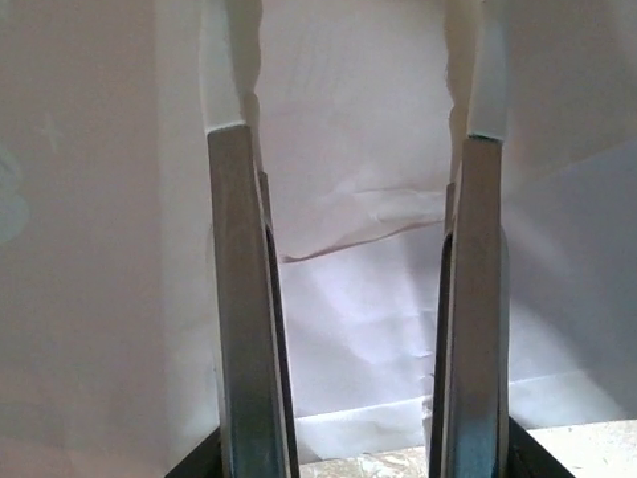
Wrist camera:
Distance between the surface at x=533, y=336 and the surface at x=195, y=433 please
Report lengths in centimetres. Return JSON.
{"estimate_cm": 17.3}

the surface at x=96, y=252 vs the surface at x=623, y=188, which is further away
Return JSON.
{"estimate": "surface at x=96, y=252"}

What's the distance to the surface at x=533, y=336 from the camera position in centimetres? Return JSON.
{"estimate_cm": 15.8}

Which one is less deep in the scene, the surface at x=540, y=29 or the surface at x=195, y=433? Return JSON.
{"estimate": "surface at x=540, y=29"}

